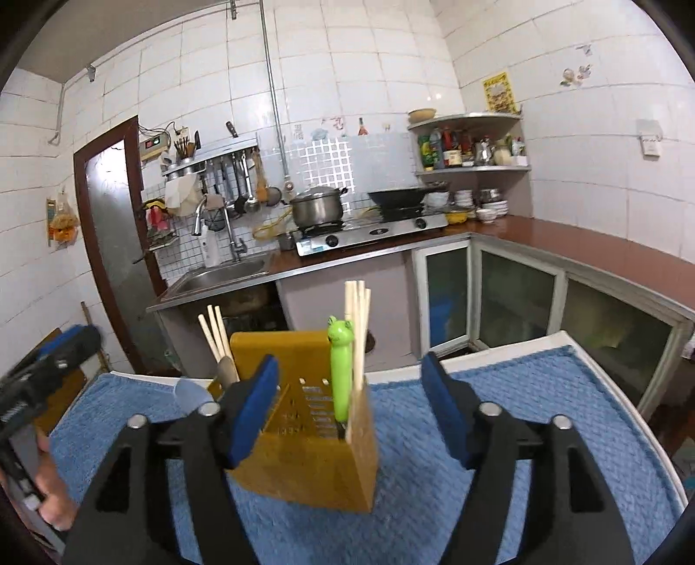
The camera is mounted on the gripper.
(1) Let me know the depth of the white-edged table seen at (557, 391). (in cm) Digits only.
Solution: 26
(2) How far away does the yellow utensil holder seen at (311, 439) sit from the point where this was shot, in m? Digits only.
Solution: 0.16
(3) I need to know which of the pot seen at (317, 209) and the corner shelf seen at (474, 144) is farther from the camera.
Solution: corner shelf
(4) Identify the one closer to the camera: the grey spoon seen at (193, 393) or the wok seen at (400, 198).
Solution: grey spoon
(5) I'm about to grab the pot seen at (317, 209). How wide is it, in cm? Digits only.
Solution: 23
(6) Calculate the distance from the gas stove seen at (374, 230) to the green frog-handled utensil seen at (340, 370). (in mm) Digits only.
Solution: 1010
